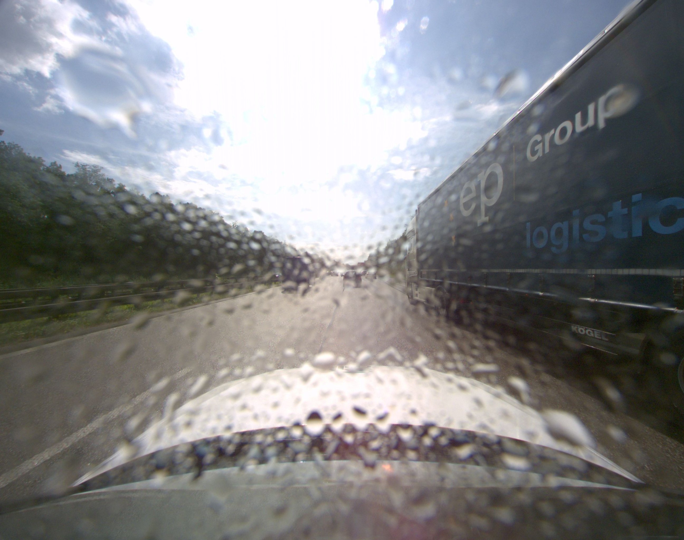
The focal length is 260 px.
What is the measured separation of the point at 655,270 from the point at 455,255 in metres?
4.26

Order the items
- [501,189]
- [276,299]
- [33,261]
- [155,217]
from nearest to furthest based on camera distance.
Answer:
1. [501,189]
2. [276,299]
3. [33,261]
4. [155,217]

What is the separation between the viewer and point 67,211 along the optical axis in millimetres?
33039

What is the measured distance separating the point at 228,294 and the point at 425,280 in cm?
1207

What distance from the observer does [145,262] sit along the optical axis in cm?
4867

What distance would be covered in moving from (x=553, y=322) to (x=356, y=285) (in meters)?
21.8

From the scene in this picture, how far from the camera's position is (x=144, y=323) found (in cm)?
762

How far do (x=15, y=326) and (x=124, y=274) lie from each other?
42028 mm

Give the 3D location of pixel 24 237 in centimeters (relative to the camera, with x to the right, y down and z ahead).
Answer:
(-3659, -343, 2904)

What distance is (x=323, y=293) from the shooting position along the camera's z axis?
17.0 meters

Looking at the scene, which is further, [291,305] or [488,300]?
[291,305]

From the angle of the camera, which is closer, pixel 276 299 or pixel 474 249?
pixel 474 249

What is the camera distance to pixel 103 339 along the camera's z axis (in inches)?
232

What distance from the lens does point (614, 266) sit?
2.57 m

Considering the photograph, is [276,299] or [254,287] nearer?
[276,299]

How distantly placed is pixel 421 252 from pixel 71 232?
152 ft

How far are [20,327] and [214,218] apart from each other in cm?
6792

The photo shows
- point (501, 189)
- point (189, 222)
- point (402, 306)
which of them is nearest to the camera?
point (501, 189)

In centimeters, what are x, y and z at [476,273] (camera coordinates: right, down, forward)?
(269, 11, 527)

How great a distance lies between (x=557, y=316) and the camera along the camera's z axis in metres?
4.00

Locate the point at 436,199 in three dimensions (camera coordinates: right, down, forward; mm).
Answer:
(2750, -2097, 7864)

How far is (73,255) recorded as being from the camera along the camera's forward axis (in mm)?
32318

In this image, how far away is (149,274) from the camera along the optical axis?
146 feet
